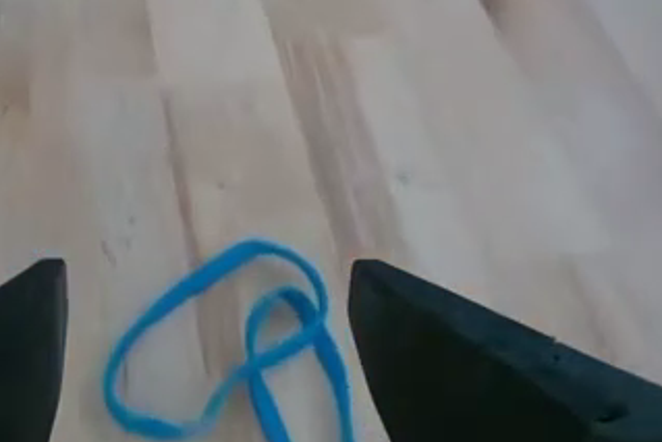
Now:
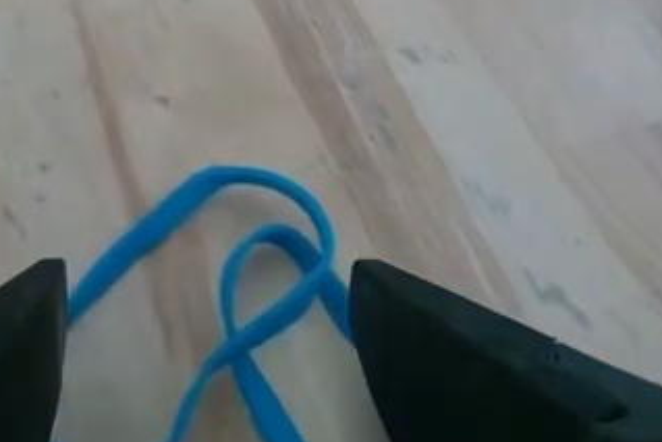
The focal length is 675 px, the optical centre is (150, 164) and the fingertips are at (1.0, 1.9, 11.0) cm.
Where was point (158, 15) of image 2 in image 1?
[225, 115]
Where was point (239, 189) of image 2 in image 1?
[268, 259]
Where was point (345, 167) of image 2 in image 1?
[342, 252]
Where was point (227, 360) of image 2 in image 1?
[245, 375]
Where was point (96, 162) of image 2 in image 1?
[169, 222]
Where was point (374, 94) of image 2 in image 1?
[372, 202]
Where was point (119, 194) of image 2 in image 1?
[184, 248]
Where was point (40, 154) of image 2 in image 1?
[130, 209]
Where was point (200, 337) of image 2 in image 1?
[228, 354]
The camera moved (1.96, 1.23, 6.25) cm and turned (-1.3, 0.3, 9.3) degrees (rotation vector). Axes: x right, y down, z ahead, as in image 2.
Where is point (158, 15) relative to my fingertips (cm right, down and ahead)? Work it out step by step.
Same point in image 1: (225, 115)
Lens distortion: small
With the camera's turn undone = (225, 115) rotated by (1.3, -0.3, -9.3) degrees = (211, 88)
Parallax in y = 88 - 15 = 73 px
Pixels from centre = 88 - 164 = -76 px
Depth = (focal length * move down - pixels from centre * move ahead) / parallax = (675 * 1.23 - (-76) * 6.25) / 73 = (830.25 - (-475)) / 73 = 1305.25 / 73 = 17.9 cm
Right of the camera = (x - centre x) * depth / focal length = (158 - 150) * 17.9 / 675 = 0.2 cm
Down from the camera = (y - centre y) * depth / focal length = (15 - 164) * 17.9 / 675 = -4.0 cm
Offset = (right, down, depth) - fingertips = (0.2, -4.0, 17.9) - (1.0, 1.9, 11.0) = (-0.8, -5.9, 6.9) cm
If I closed now, would that point be between the fingertips? no
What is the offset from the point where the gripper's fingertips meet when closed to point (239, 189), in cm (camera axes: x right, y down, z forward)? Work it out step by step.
Same point in image 1: (268, 259)
Lens distortion: small
With the camera's turn undone = (268, 259) rotated by (1.3, -0.3, -9.3) degrees = (277, 223)
Parallax in x = 277 - 239 = 38 px
Pixels from centre = 277 - 150 = 127 px
Depth = (focal length * move right - pixels from centre * move ahead) / parallax = (675 * 1.96 - 127 * 6.25) / 38 = (1323 - 793.75) / 38 = 529.25 / 38 = 13.9 cm
Right of the camera = (x - centre x) * depth / focal length = (239 - 150) * 13.9 / 675 = 1.8 cm
Down from the camera = (y - centre y) * depth / focal length = (189 - 164) * 13.9 / 675 = 0.5 cm
Offset = (right, down, depth) - fingertips = (1.8, 0.5, 13.9) - (1.0, 1.9, 11.0) = (0.8, -1.4, 2.9) cm
If I closed now, would that point be between the fingertips? no
